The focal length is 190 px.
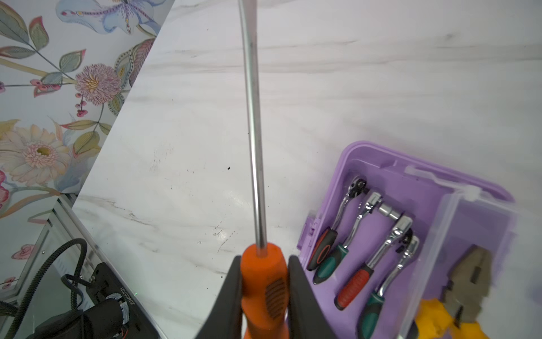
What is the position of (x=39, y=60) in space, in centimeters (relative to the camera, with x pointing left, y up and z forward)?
(41.5, 17.2, 34.9)

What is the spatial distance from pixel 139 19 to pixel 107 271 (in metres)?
0.524

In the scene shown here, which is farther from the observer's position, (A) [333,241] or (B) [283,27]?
(B) [283,27]

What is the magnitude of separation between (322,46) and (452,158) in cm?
23.7

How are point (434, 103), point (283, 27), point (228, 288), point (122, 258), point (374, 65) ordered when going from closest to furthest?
1. point (228, 288)
2. point (434, 103)
3. point (374, 65)
4. point (283, 27)
5. point (122, 258)

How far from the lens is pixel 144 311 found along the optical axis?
370 mm

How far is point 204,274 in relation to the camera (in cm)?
33.6

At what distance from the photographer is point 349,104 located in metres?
0.290

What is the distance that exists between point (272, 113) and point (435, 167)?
0.225 meters

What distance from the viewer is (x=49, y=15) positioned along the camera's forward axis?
0.332m

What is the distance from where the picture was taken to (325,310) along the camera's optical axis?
0.887 ft

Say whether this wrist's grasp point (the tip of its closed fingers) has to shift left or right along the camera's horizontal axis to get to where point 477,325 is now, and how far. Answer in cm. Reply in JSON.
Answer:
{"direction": "right", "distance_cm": 17.7}

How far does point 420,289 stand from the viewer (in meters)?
0.164

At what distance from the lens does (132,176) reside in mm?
413

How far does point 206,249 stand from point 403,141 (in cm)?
35.4

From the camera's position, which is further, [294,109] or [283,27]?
[283,27]

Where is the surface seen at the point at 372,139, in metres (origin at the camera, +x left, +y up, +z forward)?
(-0.159, 0.029, 0.276)

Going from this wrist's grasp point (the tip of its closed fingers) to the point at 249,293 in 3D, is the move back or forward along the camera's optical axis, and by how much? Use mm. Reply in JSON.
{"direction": "back", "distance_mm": 17}

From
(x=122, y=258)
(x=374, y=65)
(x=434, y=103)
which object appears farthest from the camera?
(x=122, y=258)

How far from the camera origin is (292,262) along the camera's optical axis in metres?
0.086

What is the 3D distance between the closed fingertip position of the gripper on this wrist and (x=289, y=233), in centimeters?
21.6

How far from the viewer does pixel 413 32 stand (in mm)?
273

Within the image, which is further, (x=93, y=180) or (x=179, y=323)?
(x=93, y=180)

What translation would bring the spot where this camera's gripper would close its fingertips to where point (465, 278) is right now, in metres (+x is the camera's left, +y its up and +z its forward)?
(-0.173, -0.044, 0.067)

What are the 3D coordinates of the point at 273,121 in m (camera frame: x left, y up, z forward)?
(-0.017, 0.063, 0.326)

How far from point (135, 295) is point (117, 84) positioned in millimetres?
451

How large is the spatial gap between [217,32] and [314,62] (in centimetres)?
20.7
